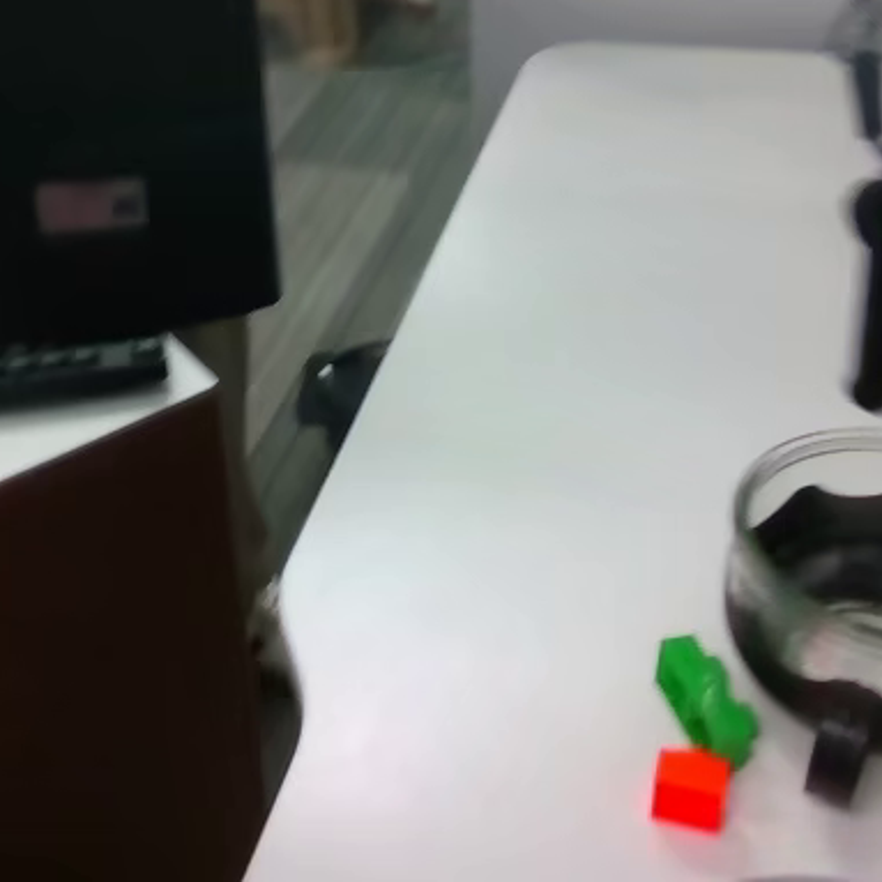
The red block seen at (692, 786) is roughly 0.6 inches across.
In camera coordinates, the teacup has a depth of 14.4 inches.
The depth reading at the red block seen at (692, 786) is 12.7 inches.
